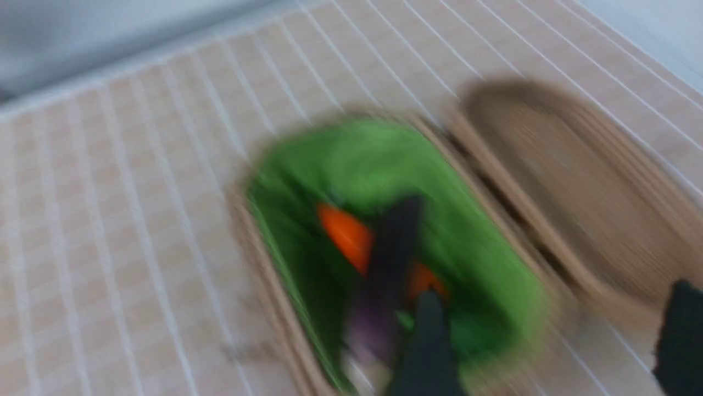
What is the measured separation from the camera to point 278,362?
1.398ft

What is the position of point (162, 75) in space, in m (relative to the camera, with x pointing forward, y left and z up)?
(0.657, 0.261, 0.172)

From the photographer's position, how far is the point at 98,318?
465 mm

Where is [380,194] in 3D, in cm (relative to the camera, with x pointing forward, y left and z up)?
(42.6, -1.6, 1.0)

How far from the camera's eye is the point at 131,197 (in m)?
0.54

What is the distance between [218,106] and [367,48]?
201 millimetres

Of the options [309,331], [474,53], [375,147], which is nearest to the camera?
[309,331]

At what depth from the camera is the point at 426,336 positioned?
0.09 metres

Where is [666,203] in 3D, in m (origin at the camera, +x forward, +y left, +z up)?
(0.386, -0.234, 0.003)

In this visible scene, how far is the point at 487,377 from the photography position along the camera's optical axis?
0.931 feet

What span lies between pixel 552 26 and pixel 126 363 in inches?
23.84

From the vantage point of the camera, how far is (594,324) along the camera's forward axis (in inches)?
16.44

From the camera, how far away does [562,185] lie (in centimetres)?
42.0

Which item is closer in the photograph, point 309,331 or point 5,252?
point 309,331

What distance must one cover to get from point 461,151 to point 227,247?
0.25 meters

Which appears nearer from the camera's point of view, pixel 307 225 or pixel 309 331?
pixel 309 331

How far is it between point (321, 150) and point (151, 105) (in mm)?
326

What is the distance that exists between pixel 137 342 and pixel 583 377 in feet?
1.25

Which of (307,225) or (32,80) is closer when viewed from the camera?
(307,225)

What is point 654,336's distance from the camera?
1.337 feet

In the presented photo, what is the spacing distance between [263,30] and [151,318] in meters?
0.42

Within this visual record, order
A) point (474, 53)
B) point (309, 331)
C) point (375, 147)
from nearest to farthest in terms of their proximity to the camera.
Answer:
point (309, 331)
point (375, 147)
point (474, 53)

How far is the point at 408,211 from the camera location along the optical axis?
329 mm
